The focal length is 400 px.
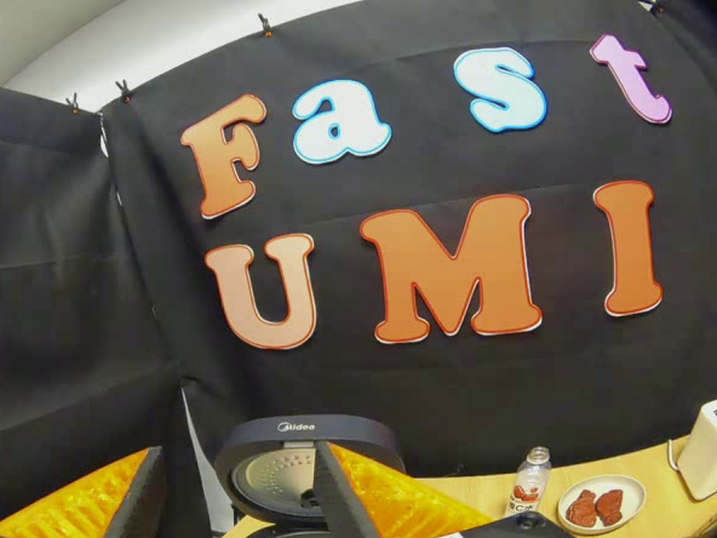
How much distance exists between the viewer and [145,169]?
108.8 cm

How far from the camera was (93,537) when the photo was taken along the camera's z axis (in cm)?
6.0

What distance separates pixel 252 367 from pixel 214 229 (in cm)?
44.8

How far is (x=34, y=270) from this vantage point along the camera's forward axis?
0.68 meters

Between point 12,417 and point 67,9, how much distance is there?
2.09 meters

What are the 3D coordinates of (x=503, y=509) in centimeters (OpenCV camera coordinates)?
(34.5, 51.4, 60.2)

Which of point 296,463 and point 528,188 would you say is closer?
point 296,463

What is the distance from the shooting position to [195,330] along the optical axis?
107.8 cm

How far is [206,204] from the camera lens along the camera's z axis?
3.271 feet

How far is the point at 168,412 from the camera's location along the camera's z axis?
3.214ft

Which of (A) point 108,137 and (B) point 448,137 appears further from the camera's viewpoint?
(A) point 108,137

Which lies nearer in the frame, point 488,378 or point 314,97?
point 488,378

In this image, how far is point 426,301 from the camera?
799mm

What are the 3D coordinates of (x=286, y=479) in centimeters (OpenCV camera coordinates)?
(-6.9, 29.4, 41.1)

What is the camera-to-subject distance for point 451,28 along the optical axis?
726 millimetres

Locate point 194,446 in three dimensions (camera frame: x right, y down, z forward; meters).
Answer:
(-0.497, 0.671, 1.064)

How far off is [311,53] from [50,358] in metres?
1.08

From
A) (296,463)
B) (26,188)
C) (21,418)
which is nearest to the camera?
(296,463)

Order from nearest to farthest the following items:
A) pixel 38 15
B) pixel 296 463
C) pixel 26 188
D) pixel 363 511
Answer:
pixel 363 511 < pixel 296 463 < pixel 26 188 < pixel 38 15

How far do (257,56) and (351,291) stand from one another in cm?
77.3

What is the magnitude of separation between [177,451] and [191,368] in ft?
1.02

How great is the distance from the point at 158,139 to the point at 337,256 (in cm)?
73.6

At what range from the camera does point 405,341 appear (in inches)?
32.32
